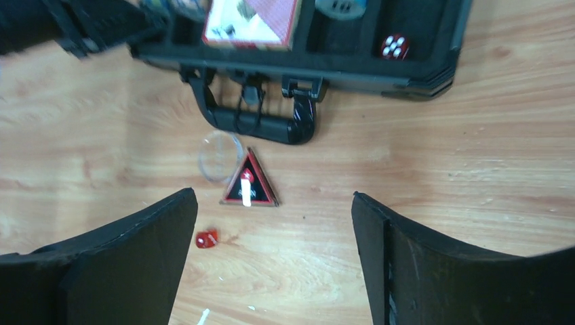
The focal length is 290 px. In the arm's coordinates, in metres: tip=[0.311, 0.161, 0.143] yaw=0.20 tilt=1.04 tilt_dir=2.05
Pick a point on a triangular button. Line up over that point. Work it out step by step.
Triangular button: pixel (248, 192)
Where the gripper would land: (340, 192)
Gap right in the image ≈ -0.094 m
Gap up in the image ≈ 0.000 m
Image right, in the arm's axes = (cos(yaw), sin(yaw)) = (cos(0.20), sin(0.20)) = (0.980, 0.199)
Image up, in the arm's axes = (-sin(yaw), cos(yaw)) = (-0.199, 0.980)
Move = gap right × image right + gap up × image up = -0.094 × (0.980, 0.199) + 0.000 × (-0.199, 0.980) = (-0.092, -0.019) m
New position = tip + move = (0.311, 0.161) + (-0.092, -0.019) = (0.219, 0.142) m
Length of the move = √((-0.092)² + (-0.019)²) = 0.094 m
Lined up before moving (within 0.02 m)? 0.094 ≥ 0.02, so no
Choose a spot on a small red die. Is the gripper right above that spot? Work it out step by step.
Small red die: pixel (396, 43)
Where the gripper would land: (340, 192)
Gap right in the image ≈ 0.057 m
Gap up in the image ≈ 0.106 m
Image right, in the arm's axes = (cos(yaw), sin(yaw)) = (cos(0.20), sin(0.20)) = (0.980, 0.199)
Image up, in the arm's axes = (-sin(yaw), cos(yaw)) = (-0.199, 0.980)
Move = gap right × image right + gap up × image up = 0.057 × (0.980, 0.199) + 0.106 × (-0.199, 0.980) = (0.035, 0.115) m
New position = tip + move = (0.311, 0.161) + (0.035, 0.115) = (0.346, 0.276) m
Length of the move = √(0.035² + 0.115²) = 0.120 m
Lined up (within 0.02 m)? 0.120 ≥ 0.02, so no
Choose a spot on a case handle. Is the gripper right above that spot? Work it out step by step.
Case handle: pixel (290, 131)
Where the gripper would land: (340, 192)
Gap right in the image ≈ -0.039 m
Gap up in the image ≈ 0.056 m
Image right, in the arm's axes = (cos(yaw), sin(yaw)) = (cos(0.20), sin(0.20)) = (0.980, 0.199)
Image up, in the arm's axes = (-sin(yaw), cos(yaw)) = (-0.199, 0.980)
Move = gap right × image right + gap up × image up = -0.039 × (0.980, 0.199) + 0.056 × (-0.199, 0.980) = (-0.049, 0.047) m
New position = tip + move = (0.311, 0.161) + (-0.049, 0.047) = (0.262, 0.208) m
Length of the move = √((-0.049)² + 0.047²) = 0.068 m
Lined up (within 0.02 m)? 0.068 ≥ 0.02, so no
